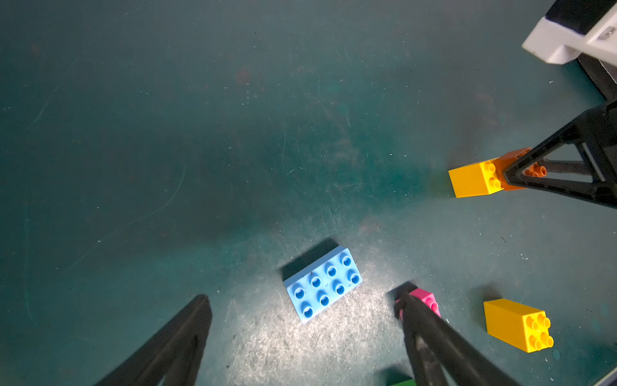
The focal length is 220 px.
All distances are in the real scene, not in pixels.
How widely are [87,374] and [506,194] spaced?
43.9cm

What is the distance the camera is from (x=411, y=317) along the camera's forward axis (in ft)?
0.294

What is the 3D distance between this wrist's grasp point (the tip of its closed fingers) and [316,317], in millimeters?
116

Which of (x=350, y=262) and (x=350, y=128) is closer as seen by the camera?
(x=350, y=262)

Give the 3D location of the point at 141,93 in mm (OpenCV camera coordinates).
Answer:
(-140, -76, 184)

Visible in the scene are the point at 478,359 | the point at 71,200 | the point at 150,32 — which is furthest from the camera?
the point at 150,32

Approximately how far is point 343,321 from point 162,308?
0.501 feet

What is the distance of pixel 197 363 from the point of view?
0.281 ft

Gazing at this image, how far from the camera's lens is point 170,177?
0.181 metres

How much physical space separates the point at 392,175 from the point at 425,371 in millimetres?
178

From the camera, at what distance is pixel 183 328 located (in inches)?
2.98

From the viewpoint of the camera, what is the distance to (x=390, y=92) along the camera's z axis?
0.812 feet

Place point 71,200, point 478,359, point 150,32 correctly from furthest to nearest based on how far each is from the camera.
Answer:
point 150,32 > point 71,200 > point 478,359

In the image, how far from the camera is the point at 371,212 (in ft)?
0.728

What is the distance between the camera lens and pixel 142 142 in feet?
0.587

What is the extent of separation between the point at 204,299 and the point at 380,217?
18.0 centimetres

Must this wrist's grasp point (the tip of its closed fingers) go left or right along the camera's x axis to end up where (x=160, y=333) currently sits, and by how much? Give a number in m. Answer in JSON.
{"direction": "left", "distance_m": 0.049}

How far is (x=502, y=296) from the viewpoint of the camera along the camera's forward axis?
251 mm

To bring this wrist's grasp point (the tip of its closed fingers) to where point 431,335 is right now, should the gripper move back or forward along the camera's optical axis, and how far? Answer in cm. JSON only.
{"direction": "back", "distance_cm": 2.0}

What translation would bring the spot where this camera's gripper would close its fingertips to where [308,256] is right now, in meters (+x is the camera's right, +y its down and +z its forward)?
(0.002, 0.009, 0.105)

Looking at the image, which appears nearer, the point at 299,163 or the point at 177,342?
the point at 177,342

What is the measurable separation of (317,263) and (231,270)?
0.073 meters

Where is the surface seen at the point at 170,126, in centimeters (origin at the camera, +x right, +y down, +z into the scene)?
(-11.7, -5.0, 18.6)

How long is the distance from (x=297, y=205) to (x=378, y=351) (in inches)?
5.93

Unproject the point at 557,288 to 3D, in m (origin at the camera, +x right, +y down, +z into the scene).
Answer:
(0.320, 0.120, 0.274)

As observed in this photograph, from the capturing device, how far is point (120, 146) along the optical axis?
0.175 m

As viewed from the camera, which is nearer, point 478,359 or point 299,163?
point 478,359
